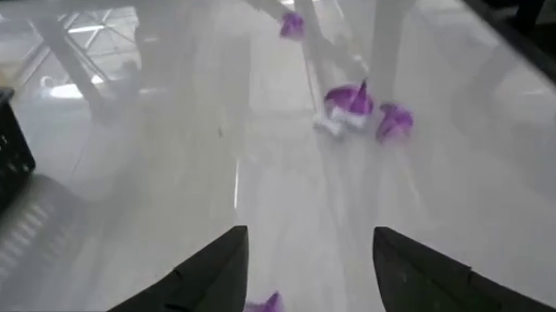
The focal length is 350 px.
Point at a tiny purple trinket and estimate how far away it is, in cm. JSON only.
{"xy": [397, 122], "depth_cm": 21.9}
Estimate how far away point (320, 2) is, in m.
0.356
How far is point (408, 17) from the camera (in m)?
0.317
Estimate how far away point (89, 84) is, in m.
0.295
